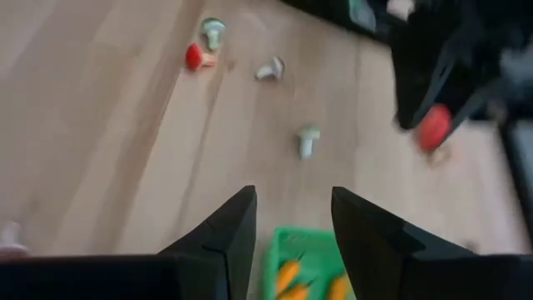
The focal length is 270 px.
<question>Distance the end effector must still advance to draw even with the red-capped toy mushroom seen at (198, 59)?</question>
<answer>221 mm</answer>
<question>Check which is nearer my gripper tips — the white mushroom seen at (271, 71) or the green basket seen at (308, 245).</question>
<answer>the green basket</answer>
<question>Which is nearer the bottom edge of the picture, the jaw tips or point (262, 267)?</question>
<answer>point (262, 267)</answer>
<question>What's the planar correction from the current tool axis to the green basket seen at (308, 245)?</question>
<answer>26 mm to the right, then 117 mm down</answer>
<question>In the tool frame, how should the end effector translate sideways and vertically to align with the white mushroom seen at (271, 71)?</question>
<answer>9 mm to the left, then 31 mm up</answer>
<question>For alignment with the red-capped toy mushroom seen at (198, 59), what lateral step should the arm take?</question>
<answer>89 mm to the left</answer>
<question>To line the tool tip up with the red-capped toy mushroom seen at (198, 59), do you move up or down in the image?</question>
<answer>up</answer>
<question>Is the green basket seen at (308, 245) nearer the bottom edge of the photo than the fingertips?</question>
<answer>yes</answer>
